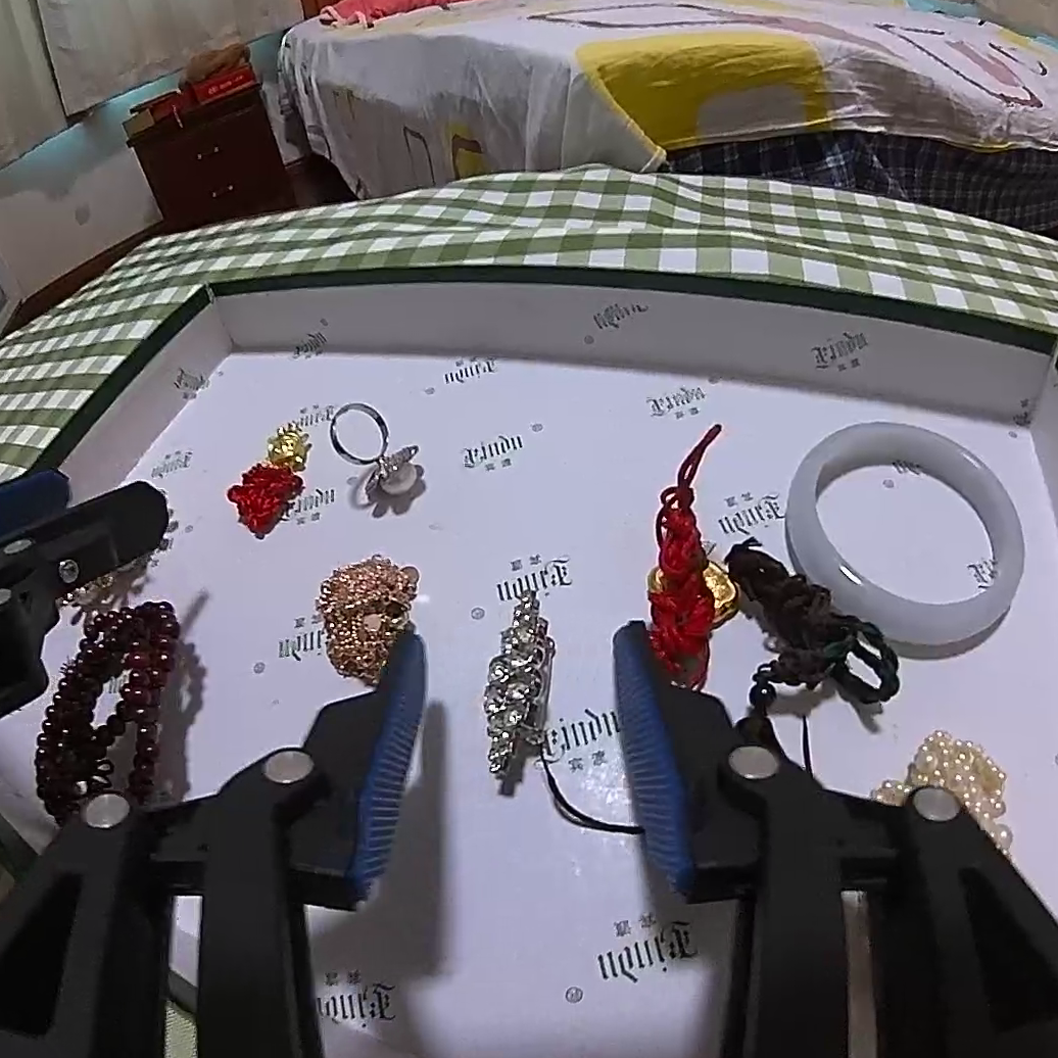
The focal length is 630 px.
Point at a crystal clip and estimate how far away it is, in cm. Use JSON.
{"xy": [519, 682], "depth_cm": 13.0}
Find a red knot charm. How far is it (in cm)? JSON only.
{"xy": [680, 570], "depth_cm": 13.1}
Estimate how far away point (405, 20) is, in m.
1.214
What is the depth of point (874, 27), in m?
0.551
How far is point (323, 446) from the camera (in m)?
0.202
